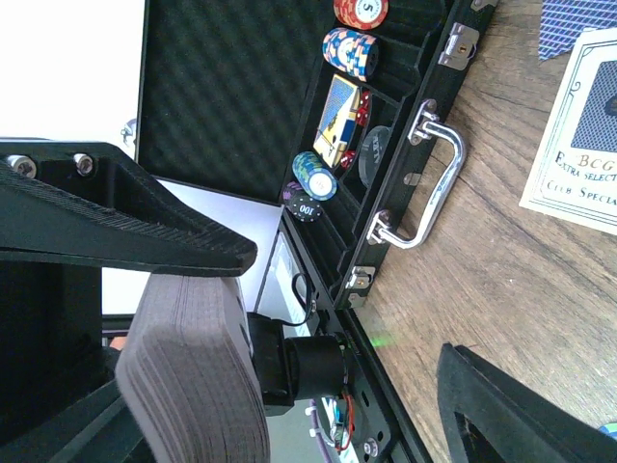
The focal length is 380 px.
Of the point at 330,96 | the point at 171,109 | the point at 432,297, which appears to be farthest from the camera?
the point at 171,109

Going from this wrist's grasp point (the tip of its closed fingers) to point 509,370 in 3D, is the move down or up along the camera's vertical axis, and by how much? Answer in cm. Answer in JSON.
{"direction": "down", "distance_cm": 5.2}

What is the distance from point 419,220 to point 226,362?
10.83 inches

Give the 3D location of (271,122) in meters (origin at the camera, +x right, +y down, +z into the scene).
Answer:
(-0.046, -0.142, 0.490)

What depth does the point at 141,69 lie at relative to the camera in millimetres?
442

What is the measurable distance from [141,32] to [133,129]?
12.1cm

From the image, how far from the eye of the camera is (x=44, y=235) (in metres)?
0.09

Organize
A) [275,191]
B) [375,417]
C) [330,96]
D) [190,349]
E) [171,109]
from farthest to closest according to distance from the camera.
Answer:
1. [275,191]
2. [171,109]
3. [330,96]
4. [375,417]
5. [190,349]

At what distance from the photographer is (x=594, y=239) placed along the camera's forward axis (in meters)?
0.19

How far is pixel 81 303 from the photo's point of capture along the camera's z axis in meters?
0.14

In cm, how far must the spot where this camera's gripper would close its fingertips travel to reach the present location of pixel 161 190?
7.4

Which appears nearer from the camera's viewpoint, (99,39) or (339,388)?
(339,388)

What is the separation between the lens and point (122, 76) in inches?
18.40

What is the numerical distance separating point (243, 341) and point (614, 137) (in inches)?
7.48

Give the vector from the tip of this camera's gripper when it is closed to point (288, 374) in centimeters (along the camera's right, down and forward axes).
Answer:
(-1.8, 10.0, 25.7)

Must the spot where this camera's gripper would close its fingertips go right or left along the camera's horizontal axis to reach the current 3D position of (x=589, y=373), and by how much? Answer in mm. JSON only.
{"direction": "right", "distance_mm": 142}

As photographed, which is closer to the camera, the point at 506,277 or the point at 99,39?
the point at 506,277

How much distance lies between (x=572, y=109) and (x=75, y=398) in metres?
0.25

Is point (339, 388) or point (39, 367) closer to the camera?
point (39, 367)

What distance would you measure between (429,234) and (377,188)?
0.188 ft

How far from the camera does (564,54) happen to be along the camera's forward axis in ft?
0.70

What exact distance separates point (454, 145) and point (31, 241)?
0.845 feet

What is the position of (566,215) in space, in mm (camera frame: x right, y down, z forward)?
(130, -8, 186)

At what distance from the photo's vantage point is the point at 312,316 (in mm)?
468

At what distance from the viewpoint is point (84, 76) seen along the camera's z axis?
45.7cm

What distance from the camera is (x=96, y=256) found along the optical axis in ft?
0.29

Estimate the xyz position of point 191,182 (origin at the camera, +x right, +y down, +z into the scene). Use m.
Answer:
(-0.160, -0.068, 0.523)
